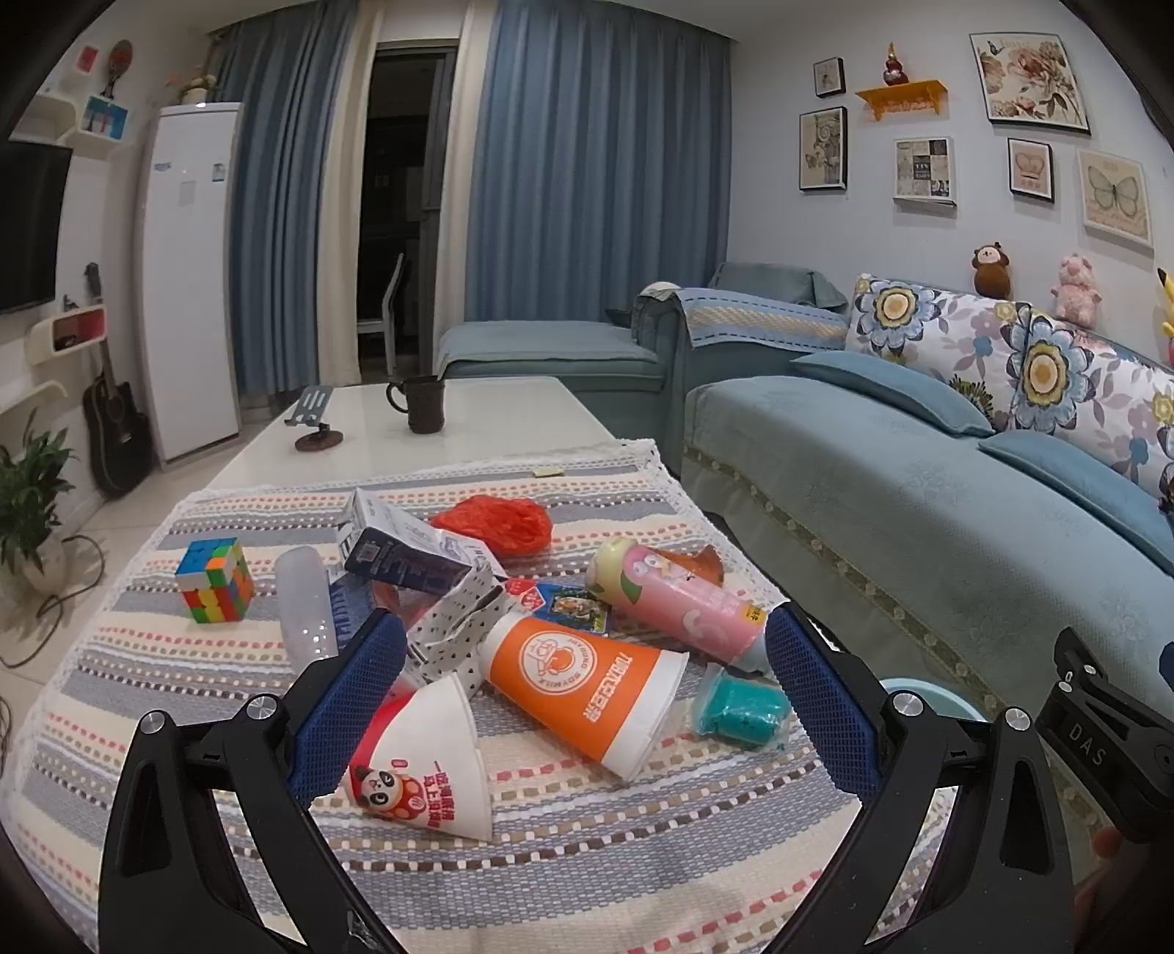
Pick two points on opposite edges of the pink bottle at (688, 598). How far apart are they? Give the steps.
Physical size ≈ 4.8 cm
Edge pixels: (670, 636), (700, 576)
Size in the image = √((700 − 670)² + (636 − 576)²) = 67 px
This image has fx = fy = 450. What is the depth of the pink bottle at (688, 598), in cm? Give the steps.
Distance = focal length × physical size / size in the image = 450 × 4.8 / 67 = 32.2 cm
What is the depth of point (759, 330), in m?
1.258
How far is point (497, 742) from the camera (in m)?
0.244
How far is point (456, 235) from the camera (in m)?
1.974
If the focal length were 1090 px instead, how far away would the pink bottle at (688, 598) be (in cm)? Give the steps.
Distance = focal length × physical size / size in the image = 1090 × 4.8 / 67 = 78.1 cm
